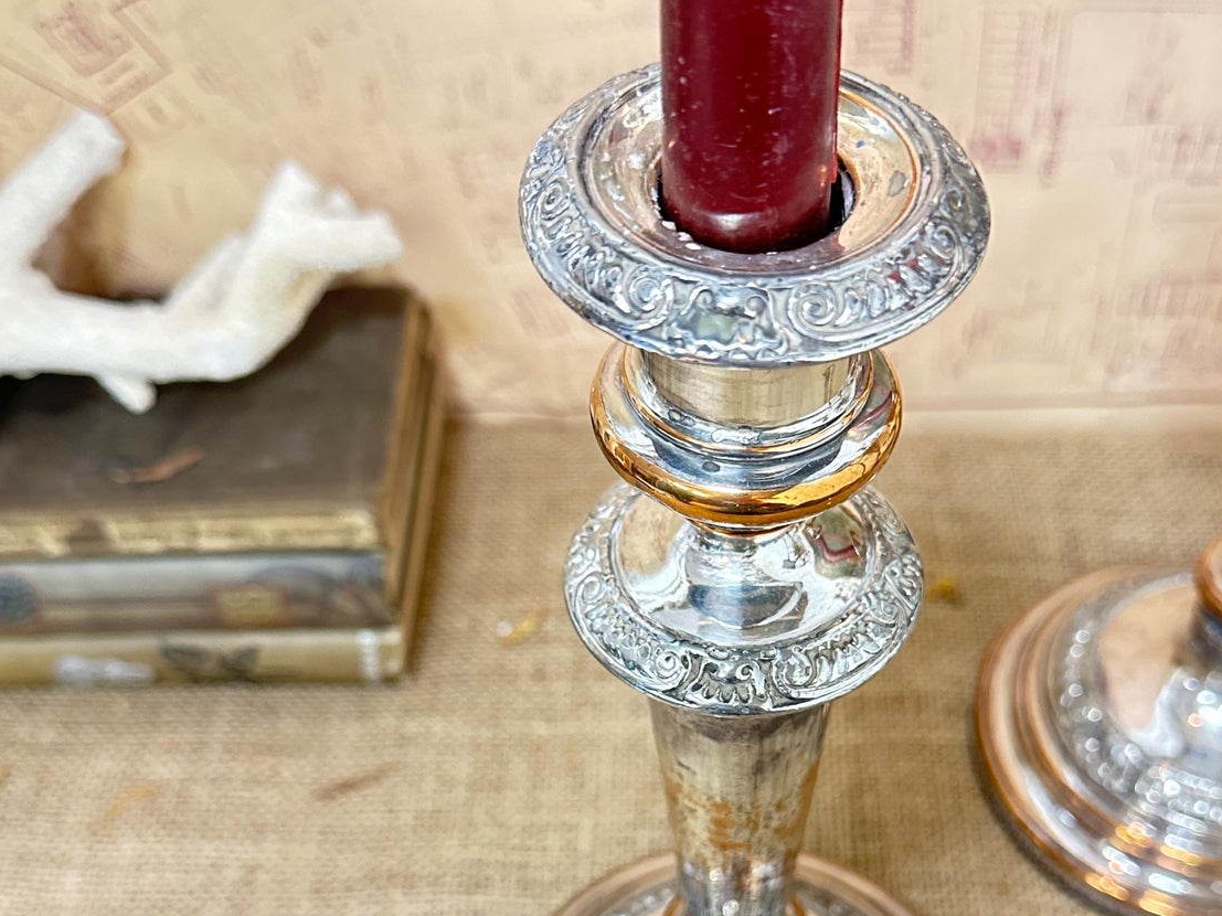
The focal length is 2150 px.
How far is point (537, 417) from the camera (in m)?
0.606
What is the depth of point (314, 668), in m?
0.533
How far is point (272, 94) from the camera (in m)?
0.519
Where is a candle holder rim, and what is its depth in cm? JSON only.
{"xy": [739, 288], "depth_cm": 29.6}
